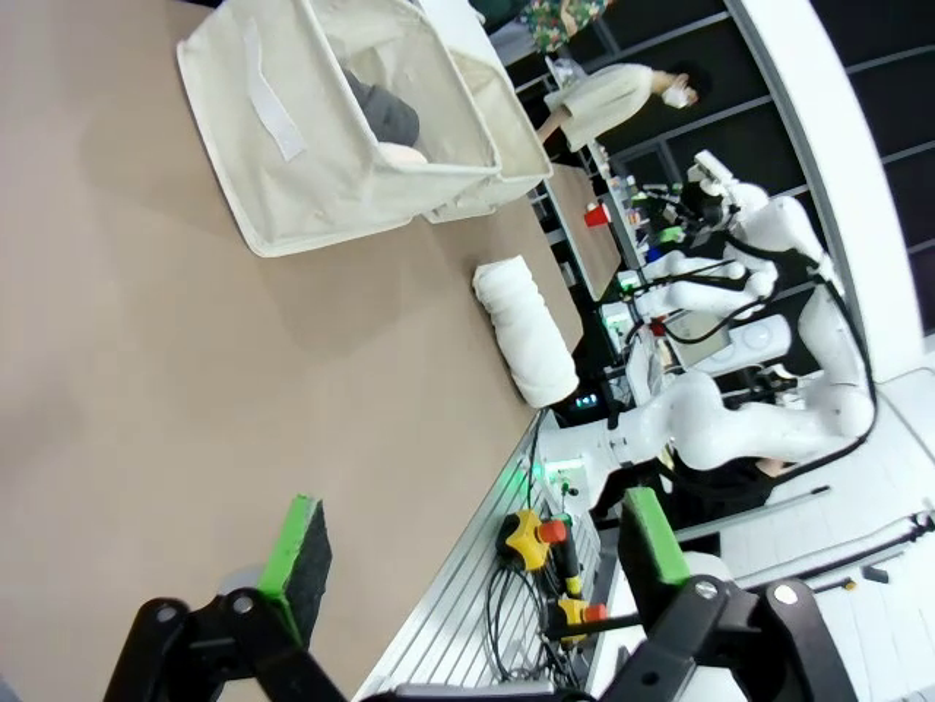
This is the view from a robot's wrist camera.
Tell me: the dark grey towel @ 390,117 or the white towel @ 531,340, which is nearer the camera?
the dark grey towel
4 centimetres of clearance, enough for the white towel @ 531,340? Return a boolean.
false
